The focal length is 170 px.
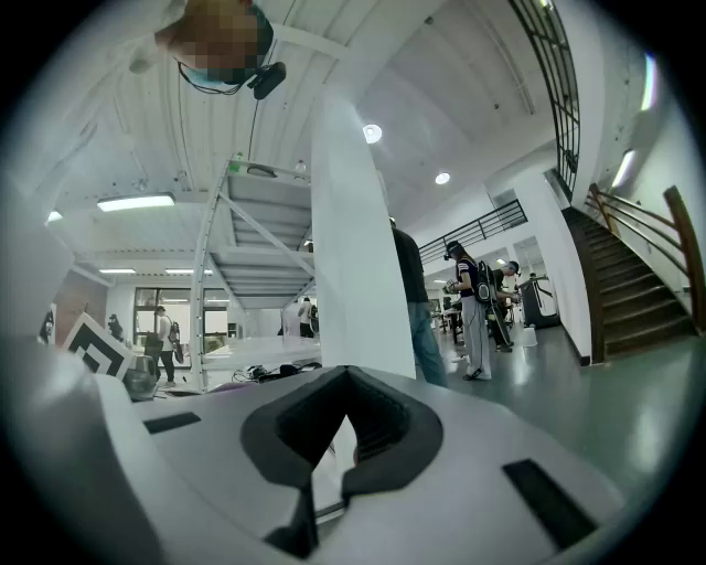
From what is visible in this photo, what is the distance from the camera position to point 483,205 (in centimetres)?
413.7

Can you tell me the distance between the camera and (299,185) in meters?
0.806

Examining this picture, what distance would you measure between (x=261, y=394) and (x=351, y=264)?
0.446 m

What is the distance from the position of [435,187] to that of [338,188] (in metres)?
6.118

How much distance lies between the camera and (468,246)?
476.6 cm

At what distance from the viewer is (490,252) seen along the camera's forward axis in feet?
13.344

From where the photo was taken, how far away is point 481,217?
13.870ft

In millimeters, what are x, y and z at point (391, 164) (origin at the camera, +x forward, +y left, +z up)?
(4139, -1198, 3446)

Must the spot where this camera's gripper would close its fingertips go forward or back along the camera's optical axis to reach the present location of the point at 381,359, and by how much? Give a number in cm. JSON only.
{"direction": "forward", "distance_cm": 35.9}

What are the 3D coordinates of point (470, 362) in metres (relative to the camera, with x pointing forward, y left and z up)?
(1.466, -1.302, -0.844)

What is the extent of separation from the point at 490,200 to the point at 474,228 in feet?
3.426

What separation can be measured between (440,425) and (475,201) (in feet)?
21.368

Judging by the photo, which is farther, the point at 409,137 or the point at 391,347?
the point at 409,137

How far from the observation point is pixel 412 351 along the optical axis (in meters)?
0.530

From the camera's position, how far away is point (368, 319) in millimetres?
480

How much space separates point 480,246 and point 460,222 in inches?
45.43

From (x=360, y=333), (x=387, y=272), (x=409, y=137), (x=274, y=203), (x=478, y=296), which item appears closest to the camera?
(x=360, y=333)

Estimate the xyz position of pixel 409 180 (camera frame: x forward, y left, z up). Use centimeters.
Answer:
(472.0, -195.2, 336.7)

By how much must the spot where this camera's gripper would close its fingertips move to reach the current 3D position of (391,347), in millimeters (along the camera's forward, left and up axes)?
(386, -136, -143)

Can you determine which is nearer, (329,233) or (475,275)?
(329,233)

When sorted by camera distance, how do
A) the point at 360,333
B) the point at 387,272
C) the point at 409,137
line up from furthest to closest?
the point at 409,137 → the point at 387,272 → the point at 360,333

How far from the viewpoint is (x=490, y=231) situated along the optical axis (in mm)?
4056

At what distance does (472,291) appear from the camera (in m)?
1.504

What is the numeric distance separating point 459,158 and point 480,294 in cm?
484.6

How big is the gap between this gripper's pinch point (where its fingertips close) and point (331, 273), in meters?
0.412

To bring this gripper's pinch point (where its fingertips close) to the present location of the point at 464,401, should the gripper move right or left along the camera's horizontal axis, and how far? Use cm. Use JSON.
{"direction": "right", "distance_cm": 6.0}
